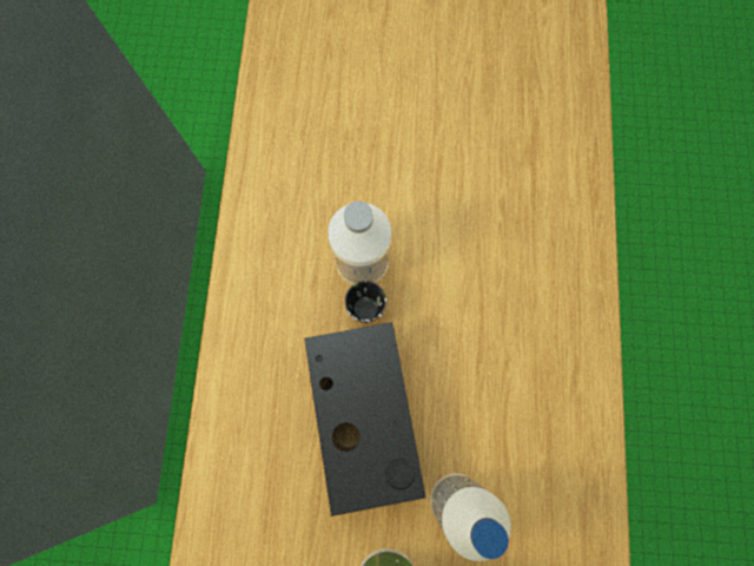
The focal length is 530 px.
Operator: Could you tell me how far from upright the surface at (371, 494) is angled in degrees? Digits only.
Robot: 90
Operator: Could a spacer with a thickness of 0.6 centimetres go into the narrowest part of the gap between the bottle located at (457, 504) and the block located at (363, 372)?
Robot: yes
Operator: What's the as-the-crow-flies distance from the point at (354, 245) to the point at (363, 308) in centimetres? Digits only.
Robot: 13.9
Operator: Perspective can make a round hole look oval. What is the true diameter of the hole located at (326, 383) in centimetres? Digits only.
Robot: 1.6
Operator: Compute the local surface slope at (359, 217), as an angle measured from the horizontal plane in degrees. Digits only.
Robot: 0
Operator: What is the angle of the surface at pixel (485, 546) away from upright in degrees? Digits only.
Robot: 90
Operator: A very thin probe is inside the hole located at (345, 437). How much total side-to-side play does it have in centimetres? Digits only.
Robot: 3.1
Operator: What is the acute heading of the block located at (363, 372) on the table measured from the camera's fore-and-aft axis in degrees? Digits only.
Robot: 11
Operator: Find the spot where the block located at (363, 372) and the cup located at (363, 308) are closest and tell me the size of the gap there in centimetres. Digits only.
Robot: 0.8
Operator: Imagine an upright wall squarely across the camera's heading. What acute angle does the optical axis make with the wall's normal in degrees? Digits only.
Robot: 77
